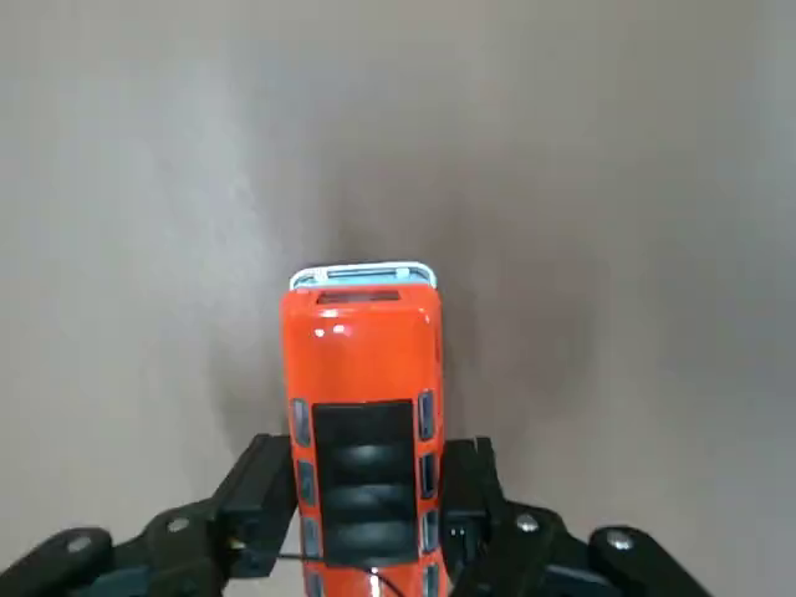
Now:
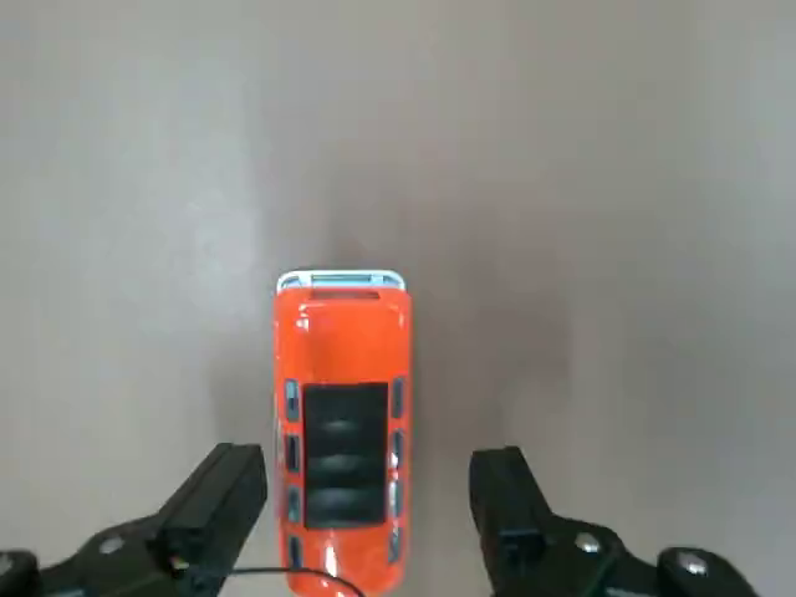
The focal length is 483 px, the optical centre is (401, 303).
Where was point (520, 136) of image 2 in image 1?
[581, 203]
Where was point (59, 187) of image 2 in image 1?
[80, 312]
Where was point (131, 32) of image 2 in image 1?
[139, 137]
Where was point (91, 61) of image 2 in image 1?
[100, 174]
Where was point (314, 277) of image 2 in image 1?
moved
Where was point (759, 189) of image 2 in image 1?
out of view
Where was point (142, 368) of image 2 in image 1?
[186, 491]
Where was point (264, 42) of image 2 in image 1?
[285, 130]
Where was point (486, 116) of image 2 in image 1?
[542, 185]
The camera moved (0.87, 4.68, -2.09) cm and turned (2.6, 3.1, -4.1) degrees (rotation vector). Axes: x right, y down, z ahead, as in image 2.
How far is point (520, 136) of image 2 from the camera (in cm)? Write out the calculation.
In image 1: (581, 203)
Lens distortion: small
With the camera's turn undone = (581, 203) rotated by (-2.6, -3.1, 4.1) degrees = (556, 239)
Disparity in y = 239 − 136 = 103 px
Pixels from centre = 239 − 303 = -64 px
Depth = (focal length × move down − pixels from centre × move ahead) ÷ disparity = (483 × 4.68 − (-64) × (-2.09)) ÷ 103 = (2260.44 − 133.76) ÷ 103 = 2126.68 ÷ 103 = 20.6 cm
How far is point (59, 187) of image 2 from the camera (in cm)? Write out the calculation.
In image 1: (80, 312)
Lens distortion: small
With the camera's turn undone = (80, 312) rotated by (-2.6, -3.1, 4.1) degrees = (40, 310)
Disparity in y = 310 − 187 = 123 px
Pixels from centre = 310 − 303 = 7 px
Depth = (focal length × move down − pixels from centre × move ahead) ÷ disparity = (483 × 4.68 − 7 × (-2.09)) ÷ 123 = (2260.44 − (-14.63)) ÷ 123 = 2275.07 ÷ 123 = 18.5 cm
